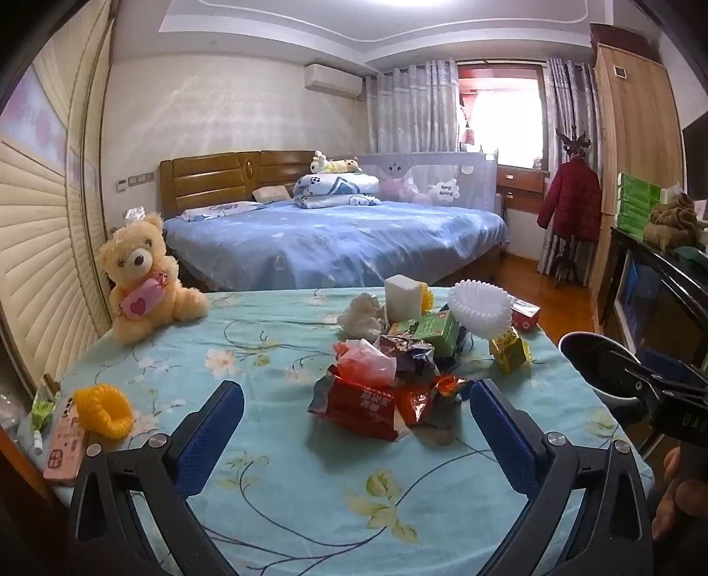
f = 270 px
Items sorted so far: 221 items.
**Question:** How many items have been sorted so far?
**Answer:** 221 items.

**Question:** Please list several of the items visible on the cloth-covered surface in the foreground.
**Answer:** The surface holds a stuffed bear, a yellow coiled ring, a phone-like pink object, a white spiky object and a pile of wrappers and small boxes.

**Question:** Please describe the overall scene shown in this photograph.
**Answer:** The photograph shows a bedroom viewed from behind two dark gripper fingers with blue pads. In the foreground, assorted items rest on a light green floral cloth. Behind it are a room with patterned curtains, a bright window and a wooden floor.

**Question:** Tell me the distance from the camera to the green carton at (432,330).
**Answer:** 30.6 cm.

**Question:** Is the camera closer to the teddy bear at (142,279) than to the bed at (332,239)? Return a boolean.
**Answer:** True

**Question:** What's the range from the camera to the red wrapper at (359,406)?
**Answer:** 22.9 cm.

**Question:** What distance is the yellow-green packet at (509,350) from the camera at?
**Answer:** 29.3 cm.

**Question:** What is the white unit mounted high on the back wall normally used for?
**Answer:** It is an air conditioner, which is normally used to cool or heat a room.

